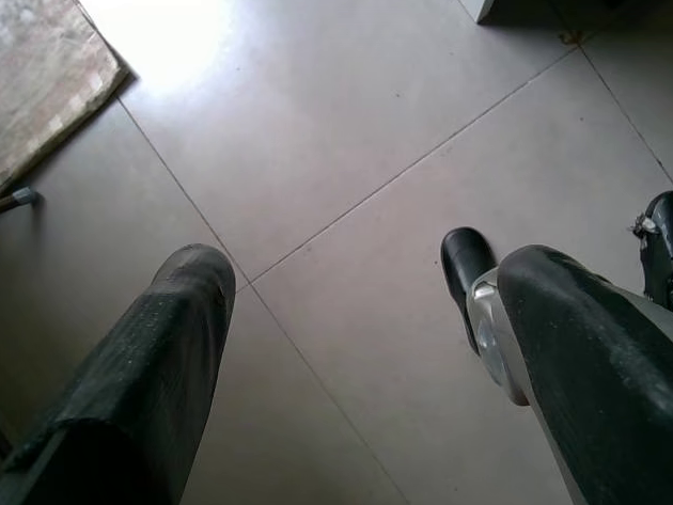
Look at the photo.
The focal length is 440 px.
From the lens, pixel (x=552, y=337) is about 8 cm away.
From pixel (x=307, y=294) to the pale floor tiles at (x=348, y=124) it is 27 cm.
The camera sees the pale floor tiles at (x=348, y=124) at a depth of 64 cm.
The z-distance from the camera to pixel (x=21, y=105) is 72 cm.
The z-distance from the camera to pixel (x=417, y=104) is 62 cm.
